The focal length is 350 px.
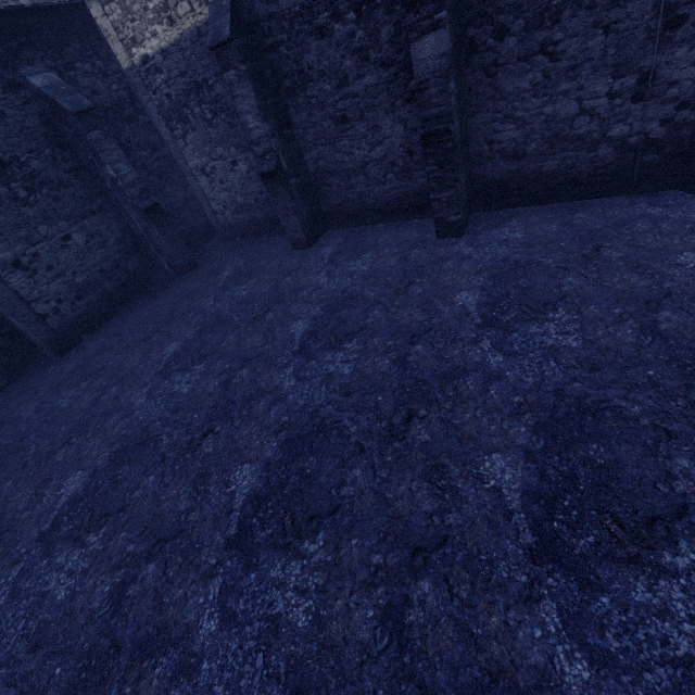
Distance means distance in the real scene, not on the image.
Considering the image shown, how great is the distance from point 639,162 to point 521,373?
17.9 ft

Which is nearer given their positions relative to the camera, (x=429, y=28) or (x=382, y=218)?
(x=429, y=28)

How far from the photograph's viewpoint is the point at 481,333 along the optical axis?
5484 millimetres

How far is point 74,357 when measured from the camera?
374 inches

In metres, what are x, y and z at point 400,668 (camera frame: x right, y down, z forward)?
(0.44, 2.70, 2.92)

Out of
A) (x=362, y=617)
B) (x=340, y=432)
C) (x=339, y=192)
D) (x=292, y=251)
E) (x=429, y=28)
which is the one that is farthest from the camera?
(x=292, y=251)

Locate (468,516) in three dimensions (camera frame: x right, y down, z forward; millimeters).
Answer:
(1260, 1757, 3615)

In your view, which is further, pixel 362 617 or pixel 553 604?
pixel 362 617

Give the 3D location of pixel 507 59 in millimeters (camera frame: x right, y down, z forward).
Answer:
(2965, -5338, 6434)

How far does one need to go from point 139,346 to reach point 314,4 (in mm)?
8485

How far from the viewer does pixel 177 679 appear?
132 inches

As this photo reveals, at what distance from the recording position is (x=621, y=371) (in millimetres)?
4285

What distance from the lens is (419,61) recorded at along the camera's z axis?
611cm

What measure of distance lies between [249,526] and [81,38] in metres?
13.5

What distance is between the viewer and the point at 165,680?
3365 mm

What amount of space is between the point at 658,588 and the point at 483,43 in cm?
837

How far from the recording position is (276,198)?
365 inches

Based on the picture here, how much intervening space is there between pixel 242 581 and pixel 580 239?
7666 mm

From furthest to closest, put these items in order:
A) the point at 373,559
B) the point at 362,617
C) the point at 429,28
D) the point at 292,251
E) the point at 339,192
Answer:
the point at 292,251 → the point at 339,192 → the point at 429,28 → the point at 373,559 → the point at 362,617

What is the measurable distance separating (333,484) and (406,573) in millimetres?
1301

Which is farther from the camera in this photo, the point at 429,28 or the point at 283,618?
the point at 429,28

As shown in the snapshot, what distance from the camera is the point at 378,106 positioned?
7840 mm

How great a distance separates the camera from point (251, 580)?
3805 millimetres
